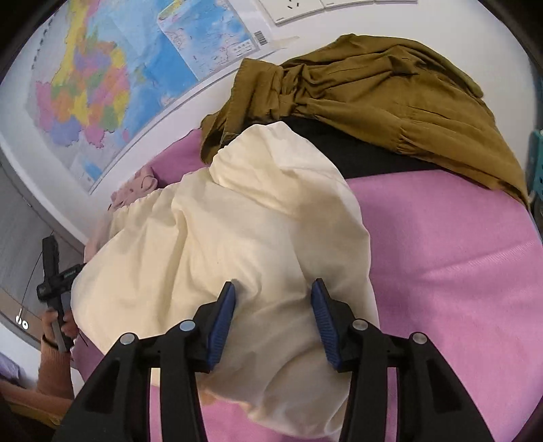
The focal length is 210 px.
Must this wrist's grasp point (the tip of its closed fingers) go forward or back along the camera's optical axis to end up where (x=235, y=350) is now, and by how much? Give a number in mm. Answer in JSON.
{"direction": "back", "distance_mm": 33}

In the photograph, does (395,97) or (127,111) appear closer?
(395,97)

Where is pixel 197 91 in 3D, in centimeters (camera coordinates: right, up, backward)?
(-14.7, 28.0, -31.9)

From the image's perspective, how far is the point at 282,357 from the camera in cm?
9.5

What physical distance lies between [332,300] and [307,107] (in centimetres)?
20.0

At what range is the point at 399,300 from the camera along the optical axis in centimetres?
10.2

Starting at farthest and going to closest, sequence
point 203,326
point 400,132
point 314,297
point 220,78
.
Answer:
point 220,78, point 400,132, point 314,297, point 203,326

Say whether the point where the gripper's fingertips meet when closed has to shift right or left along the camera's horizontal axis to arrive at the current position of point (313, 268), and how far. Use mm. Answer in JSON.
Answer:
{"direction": "right", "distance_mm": 22}

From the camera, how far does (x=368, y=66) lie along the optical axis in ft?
0.533

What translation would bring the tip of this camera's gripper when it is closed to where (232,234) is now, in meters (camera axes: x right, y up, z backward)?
(-0.027, 0.038, -0.001)

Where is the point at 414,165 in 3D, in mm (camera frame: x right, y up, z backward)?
(121, 60, -143)

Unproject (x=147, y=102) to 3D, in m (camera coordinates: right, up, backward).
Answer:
(-0.278, 0.296, -0.335)

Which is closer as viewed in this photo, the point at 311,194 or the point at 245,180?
the point at 311,194

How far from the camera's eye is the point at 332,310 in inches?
3.42

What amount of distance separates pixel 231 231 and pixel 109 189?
780 mm

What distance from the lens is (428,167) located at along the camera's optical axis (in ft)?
0.445

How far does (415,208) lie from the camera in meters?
0.127

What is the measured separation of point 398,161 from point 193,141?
0.395 m

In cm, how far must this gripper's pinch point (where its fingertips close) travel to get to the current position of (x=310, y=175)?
8.0

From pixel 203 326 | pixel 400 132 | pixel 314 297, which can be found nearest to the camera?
pixel 203 326

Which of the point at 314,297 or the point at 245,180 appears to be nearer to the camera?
the point at 314,297

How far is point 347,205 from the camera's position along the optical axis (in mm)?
119

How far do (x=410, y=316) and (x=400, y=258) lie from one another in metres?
0.039

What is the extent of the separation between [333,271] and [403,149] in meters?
0.121

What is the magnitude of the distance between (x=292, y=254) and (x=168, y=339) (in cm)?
8.1

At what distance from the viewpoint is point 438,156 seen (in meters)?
0.120

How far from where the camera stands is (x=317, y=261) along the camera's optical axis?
0.397ft
